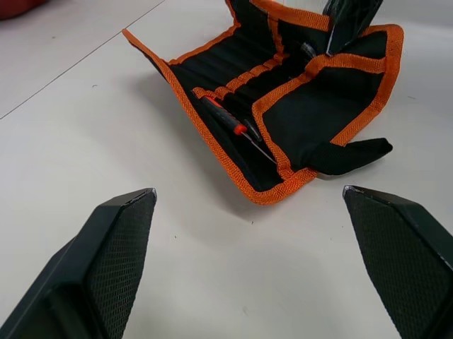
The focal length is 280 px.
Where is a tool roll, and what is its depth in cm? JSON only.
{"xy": [297, 121], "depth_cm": 20.3}
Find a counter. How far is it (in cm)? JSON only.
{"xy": [212, 282], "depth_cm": 14.8}
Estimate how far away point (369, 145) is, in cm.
18.6
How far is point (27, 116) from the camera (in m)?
0.248
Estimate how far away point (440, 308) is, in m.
0.061
